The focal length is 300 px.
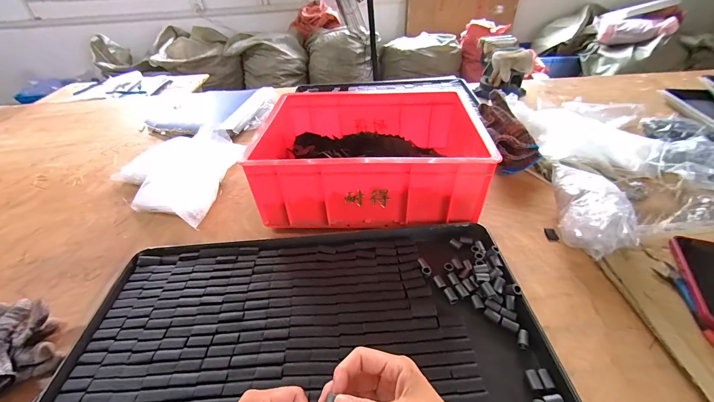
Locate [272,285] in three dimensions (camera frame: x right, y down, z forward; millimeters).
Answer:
(-127, 127, 459)

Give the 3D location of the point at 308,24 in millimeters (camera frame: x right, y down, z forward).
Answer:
(-360, -1317, 2265)

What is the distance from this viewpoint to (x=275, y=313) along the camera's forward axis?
419mm

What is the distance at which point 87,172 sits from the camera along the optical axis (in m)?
0.752

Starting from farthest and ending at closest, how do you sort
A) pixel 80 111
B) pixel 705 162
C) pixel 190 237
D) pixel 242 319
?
pixel 80 111 → pixel 705 162 → pixel 190 237 → pixel 242 319

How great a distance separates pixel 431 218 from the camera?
53.4 centimetres

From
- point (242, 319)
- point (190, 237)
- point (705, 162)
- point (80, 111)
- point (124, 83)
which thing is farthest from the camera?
point (124, 83)

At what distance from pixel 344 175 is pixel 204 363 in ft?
1.030

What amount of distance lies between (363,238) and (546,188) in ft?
1.296

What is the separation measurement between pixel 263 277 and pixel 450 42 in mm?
2224

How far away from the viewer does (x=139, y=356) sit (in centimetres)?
38.2

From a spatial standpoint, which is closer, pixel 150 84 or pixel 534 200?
pixel 534 200

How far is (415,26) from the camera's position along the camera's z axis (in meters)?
2.559

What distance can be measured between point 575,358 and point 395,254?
10.26 inches

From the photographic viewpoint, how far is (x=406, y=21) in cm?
251.9

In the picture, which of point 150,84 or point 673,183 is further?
point 150,84

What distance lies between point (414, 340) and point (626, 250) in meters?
0.378

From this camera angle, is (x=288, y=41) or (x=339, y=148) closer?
(x=339, y=148)

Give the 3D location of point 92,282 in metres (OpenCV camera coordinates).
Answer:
(-0.435, 0.135, 0.499)

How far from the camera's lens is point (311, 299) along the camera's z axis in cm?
43.4

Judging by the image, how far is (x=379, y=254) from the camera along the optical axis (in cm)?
49.1

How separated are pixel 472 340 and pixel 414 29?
275.6cm

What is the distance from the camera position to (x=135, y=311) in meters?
0.431
